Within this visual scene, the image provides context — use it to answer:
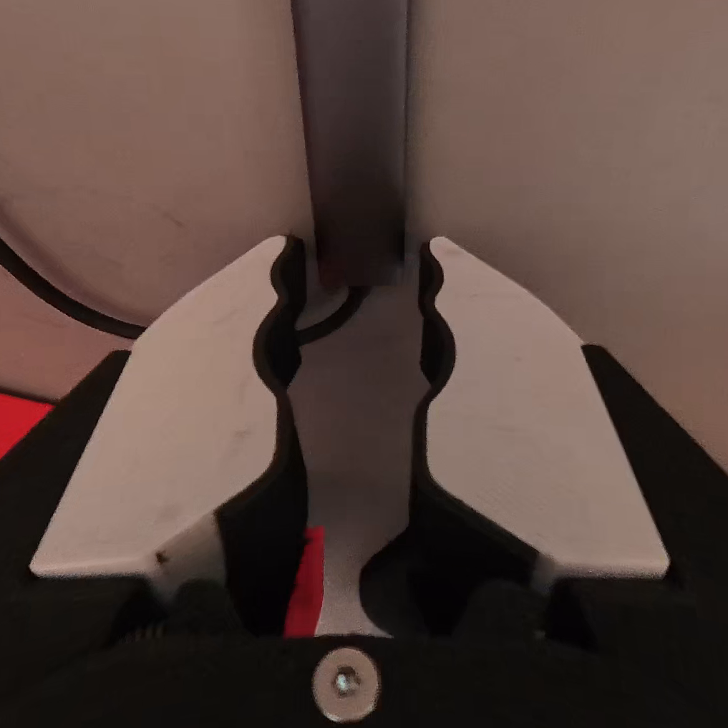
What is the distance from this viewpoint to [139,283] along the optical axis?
0.151 m

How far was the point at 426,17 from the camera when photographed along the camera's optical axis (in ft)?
0.331

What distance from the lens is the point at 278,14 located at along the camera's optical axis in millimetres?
100

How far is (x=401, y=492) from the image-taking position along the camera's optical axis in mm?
237

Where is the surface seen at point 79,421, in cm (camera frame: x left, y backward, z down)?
(4.0, -8.2, 0.7)

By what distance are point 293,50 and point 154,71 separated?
0.029m

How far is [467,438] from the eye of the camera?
0.262 ft

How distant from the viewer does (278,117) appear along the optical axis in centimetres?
11.6

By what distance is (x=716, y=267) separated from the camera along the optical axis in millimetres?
149

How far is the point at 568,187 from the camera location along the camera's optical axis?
130mm

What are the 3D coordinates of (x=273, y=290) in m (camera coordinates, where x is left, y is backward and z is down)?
(0.017, -0.105, -0.015)

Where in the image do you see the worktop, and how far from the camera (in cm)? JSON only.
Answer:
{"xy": [719, 79], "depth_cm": 11.1}
